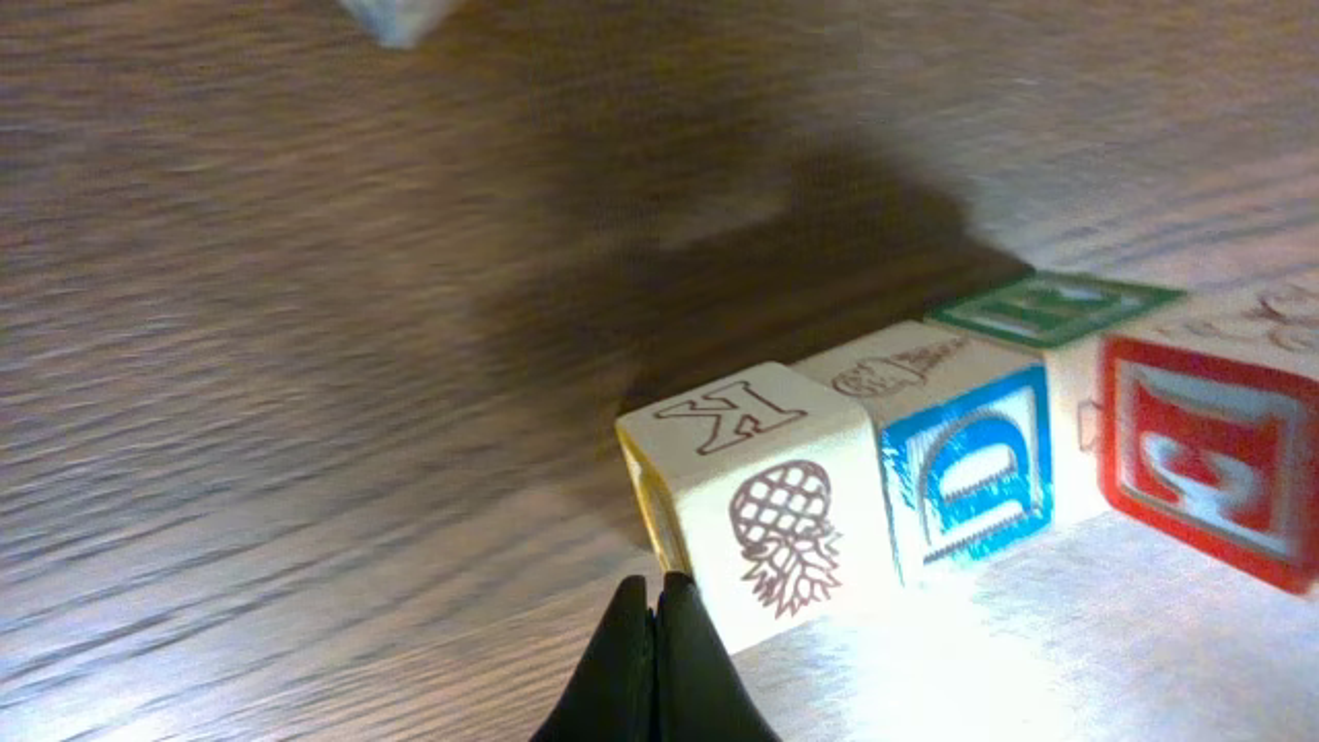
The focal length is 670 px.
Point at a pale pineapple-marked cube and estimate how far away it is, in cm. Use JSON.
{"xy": [749, 452], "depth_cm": 9.1}
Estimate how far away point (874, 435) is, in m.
0.094
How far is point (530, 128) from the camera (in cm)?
9.8
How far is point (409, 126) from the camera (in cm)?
9.3
